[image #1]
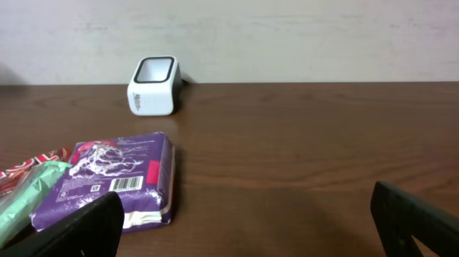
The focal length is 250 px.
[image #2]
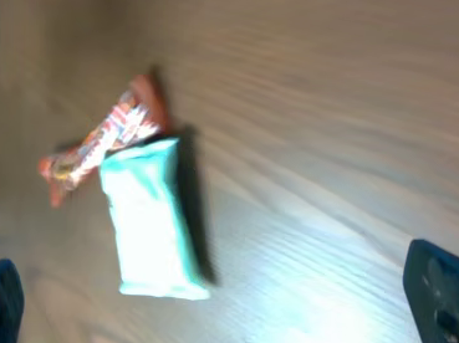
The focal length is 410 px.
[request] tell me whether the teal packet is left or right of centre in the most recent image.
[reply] Left.
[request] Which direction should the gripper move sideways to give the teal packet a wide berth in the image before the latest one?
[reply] Right.
